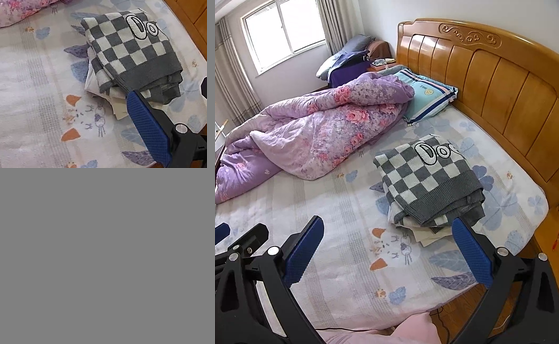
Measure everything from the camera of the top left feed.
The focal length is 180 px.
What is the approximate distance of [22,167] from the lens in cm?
56.7

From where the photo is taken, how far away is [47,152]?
0.62 metres

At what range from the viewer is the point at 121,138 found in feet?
2.43

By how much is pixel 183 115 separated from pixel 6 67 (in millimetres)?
876

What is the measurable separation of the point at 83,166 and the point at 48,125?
0.722 ft

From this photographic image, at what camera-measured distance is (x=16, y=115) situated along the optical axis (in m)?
0.63

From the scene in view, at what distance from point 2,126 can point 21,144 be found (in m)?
0.10

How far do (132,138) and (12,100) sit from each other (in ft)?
1.74

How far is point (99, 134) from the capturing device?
0.72 m

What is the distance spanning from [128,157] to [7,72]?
64.3cm

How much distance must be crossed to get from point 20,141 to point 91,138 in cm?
27.8

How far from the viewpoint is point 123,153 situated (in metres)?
0.72

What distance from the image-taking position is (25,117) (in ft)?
2.12

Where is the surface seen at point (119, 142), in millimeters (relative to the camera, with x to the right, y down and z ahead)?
(77, 250, 731)

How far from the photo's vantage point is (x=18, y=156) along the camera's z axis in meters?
0.58

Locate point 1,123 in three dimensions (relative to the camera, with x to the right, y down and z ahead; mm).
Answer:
(-381, 174, 599)

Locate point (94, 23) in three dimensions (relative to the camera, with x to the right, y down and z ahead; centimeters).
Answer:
(-2.8, -21.6, 61.8)

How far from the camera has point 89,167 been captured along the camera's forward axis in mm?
654
